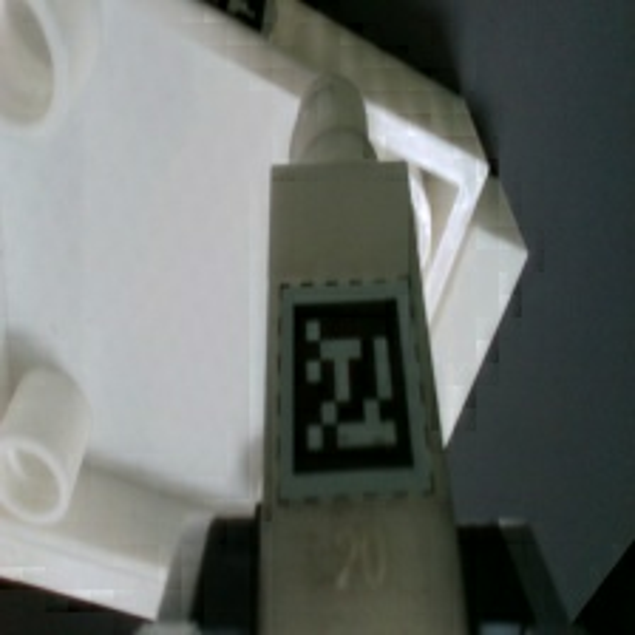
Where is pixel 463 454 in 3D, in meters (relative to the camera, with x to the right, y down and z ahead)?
(0.072, 0.041, 0.229)

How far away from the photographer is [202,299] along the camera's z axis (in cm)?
18.9

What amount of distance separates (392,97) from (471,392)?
10.8cm

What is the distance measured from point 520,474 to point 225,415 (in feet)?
0.501

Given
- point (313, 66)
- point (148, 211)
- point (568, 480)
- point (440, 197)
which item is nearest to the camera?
point (313, 66)

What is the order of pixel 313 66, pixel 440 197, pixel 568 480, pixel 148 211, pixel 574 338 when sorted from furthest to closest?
1. pixel 568 480
2. pixel 574 338
3. pixel 148 211
4. pixel 440 197
5. pixel 313 66

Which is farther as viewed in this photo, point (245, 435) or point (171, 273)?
point (245, 435)

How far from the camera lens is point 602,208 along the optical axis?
18.0 cm

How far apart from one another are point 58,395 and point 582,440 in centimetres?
24.8

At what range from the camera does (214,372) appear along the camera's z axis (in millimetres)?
203

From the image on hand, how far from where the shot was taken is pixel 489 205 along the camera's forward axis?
0.158 m

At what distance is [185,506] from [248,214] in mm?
100

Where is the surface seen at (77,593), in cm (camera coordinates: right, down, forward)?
(-11.7, 7.6, 21.6)

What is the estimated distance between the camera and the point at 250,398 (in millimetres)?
210

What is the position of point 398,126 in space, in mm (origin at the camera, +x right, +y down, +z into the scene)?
(22, -31, 132)

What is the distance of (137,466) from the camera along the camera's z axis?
22.1cm

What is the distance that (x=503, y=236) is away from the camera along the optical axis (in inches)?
5.90

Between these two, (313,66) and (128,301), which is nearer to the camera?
(313,66)

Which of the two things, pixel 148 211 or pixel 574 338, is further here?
pixel 574 338

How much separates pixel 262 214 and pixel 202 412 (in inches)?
2.66

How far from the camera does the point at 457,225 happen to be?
5.66 inches

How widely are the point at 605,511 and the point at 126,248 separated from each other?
0.257 meters

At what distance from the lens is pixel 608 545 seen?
26.0 cm
